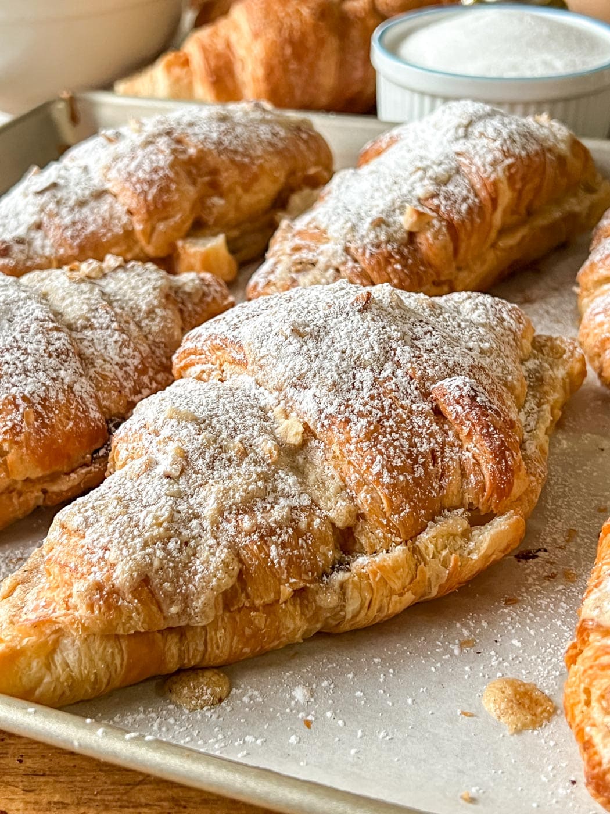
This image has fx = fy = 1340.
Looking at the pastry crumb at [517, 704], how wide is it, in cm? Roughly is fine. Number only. 2
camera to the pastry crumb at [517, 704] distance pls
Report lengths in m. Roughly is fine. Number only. 0.33
